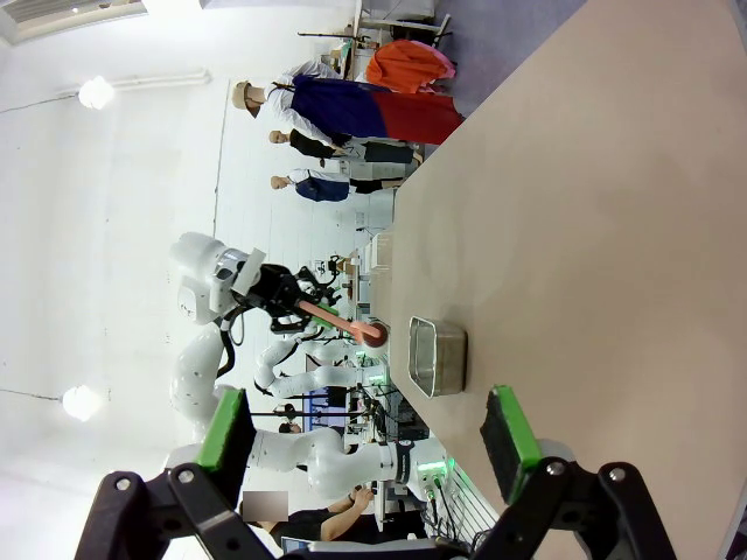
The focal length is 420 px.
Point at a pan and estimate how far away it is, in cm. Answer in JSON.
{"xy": [438, 357], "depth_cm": 64.2}
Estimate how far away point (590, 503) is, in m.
0.085
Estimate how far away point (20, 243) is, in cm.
364.7
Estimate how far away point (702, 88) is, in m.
0.208
